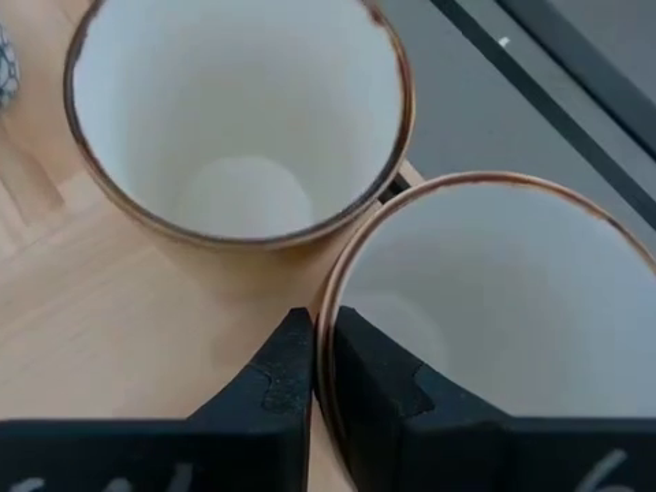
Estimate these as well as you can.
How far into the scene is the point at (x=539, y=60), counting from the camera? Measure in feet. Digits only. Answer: 5.0
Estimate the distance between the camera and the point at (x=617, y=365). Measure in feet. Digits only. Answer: 0.4
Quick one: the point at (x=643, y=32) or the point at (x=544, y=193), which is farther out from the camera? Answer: point at (x=643, y=32)
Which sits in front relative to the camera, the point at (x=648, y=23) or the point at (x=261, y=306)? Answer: point at (x=261, y=306)
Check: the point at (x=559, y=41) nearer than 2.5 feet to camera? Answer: no
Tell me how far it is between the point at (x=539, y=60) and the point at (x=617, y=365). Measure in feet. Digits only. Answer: 5.5
